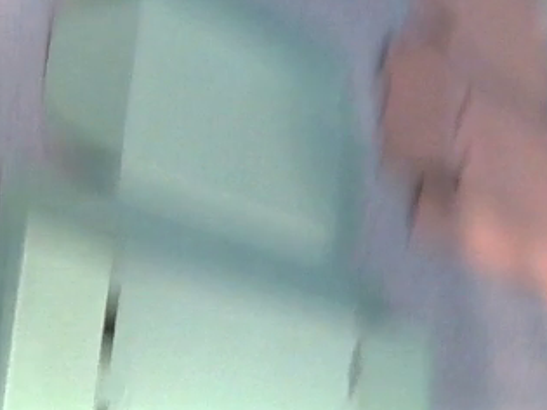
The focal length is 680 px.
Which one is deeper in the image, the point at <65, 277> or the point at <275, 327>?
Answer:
The point at <275, 327>
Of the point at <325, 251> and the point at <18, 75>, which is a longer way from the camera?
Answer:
The point at <325, 251>
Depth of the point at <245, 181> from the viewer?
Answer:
About 365 millimeters
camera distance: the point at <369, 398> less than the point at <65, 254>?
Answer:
Nope
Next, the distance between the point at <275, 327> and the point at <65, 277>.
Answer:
About 118 millimeters
